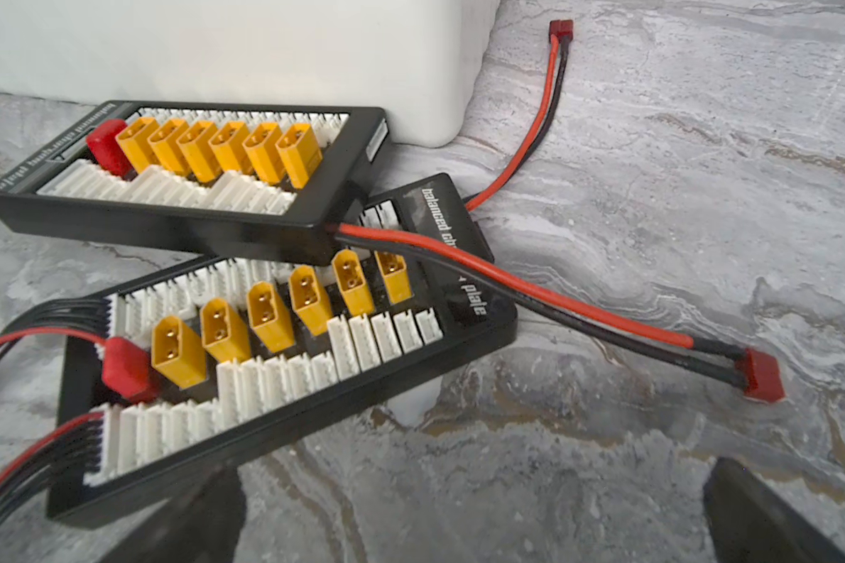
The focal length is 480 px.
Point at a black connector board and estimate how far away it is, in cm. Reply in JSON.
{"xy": [229, 213], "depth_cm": 15.9}
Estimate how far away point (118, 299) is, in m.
0.16
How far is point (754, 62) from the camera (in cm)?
25.7
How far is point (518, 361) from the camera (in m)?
0.16
